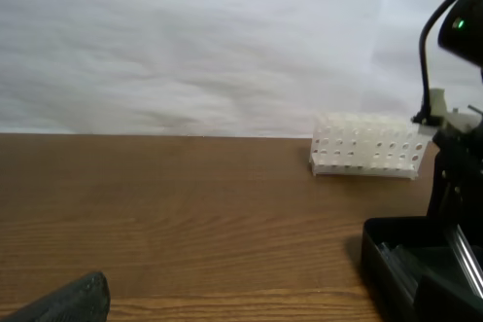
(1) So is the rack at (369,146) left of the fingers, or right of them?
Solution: My answer: right.
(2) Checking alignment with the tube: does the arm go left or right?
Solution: right
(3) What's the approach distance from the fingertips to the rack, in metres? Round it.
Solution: Approx. 0.40m.
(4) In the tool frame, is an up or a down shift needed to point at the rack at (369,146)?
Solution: Go down.
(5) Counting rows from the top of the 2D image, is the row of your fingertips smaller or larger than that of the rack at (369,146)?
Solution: The row number is larger for the fingertips.
